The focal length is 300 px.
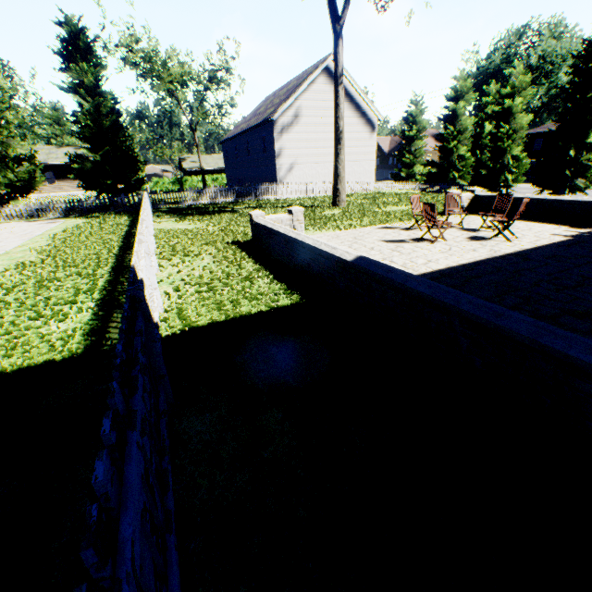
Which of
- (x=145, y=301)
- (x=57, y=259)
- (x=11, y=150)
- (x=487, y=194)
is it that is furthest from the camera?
(x=11, y=150)

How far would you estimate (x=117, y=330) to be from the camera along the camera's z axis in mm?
4758

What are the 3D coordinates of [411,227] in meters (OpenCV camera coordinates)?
(4.08, -2.44, 10.48)

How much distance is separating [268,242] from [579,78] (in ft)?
89.7

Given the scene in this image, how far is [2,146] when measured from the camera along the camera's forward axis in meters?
19.1

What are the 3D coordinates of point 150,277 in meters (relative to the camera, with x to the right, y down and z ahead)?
(-2.47, -0.31, 5.01)

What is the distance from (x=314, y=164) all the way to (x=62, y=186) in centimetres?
3302

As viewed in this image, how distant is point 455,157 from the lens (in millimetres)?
30078

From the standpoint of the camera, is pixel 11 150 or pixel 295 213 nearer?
pixel 295 213

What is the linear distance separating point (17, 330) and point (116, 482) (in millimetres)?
5481

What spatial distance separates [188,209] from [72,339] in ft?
57.6

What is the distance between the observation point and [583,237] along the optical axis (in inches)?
331

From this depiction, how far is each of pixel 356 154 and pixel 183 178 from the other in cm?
2808

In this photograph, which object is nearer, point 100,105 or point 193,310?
point 193,310

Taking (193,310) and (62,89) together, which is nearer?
(193,310)

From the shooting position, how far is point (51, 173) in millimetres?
43938

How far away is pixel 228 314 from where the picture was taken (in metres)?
4.97

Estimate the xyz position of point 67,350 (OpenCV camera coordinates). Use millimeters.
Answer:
(-3262, 774, 4234)

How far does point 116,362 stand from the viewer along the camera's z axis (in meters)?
1.55

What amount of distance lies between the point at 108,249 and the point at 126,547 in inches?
439

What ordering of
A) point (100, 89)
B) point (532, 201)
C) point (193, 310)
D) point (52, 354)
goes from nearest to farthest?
point (52, 354) → point (193, 310) → point (532, 201) → point (100, 89)

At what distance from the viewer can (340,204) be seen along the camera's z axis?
17281mm

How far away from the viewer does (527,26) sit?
57250 mm
